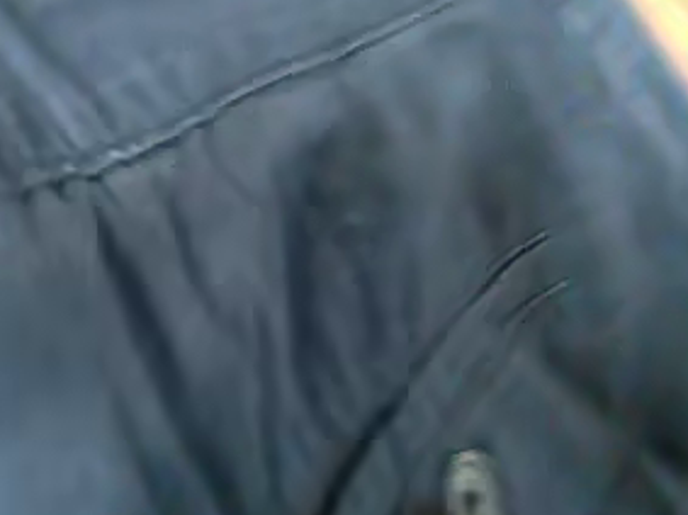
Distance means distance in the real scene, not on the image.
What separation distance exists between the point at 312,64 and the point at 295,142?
42 mm

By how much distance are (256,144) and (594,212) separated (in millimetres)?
169

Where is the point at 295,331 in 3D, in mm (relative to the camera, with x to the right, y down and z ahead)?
(-22, 31, 334)

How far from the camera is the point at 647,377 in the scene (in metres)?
0.378

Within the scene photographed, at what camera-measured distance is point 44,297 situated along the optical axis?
30.1 cm

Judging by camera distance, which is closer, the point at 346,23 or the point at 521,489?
the point at 521,489

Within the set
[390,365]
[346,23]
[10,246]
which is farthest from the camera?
[346,23]

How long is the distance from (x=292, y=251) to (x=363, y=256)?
0.105 feet

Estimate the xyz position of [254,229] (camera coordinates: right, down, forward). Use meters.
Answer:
(-0.040, -0.012, 0.340)

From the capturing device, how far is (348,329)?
34.3 cm

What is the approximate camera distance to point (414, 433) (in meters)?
0.336

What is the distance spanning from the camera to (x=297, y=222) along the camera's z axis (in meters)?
0.350

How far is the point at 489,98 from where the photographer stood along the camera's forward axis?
0.403 meters

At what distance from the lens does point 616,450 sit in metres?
0.363

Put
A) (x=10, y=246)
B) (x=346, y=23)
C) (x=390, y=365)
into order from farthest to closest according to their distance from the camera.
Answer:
(x=346, y=23), (x=390, y=365), (x=10, y=246)

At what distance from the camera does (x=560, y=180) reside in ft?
1.309

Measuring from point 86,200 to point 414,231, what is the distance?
5.76 inches

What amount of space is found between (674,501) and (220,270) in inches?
8.78

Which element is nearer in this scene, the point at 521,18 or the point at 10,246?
the point at 10,246

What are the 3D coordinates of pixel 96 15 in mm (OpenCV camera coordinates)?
(-113, -110, 348)

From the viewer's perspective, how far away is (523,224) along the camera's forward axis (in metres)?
0.386

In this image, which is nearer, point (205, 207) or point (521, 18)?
point (205, 207)

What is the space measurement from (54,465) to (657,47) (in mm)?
373
